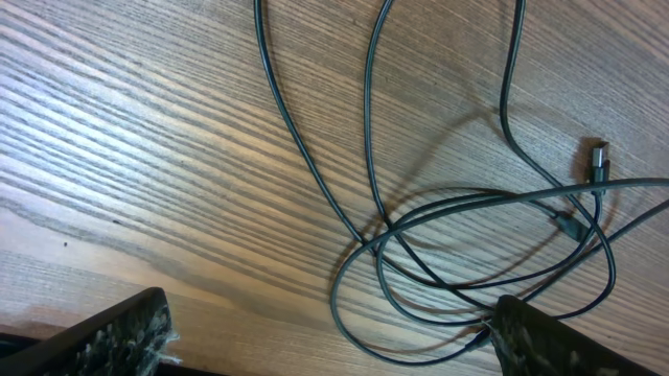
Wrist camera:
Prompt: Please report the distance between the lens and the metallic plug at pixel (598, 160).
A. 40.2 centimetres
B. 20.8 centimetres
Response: B

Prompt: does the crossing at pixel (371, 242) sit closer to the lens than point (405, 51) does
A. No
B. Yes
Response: A

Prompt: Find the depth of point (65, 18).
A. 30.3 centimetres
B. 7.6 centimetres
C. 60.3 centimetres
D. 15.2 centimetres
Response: D

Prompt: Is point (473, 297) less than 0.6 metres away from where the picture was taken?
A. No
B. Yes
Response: B

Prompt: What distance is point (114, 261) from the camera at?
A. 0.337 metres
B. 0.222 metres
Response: B

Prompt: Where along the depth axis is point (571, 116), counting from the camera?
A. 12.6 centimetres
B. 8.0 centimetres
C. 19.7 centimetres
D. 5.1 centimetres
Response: C

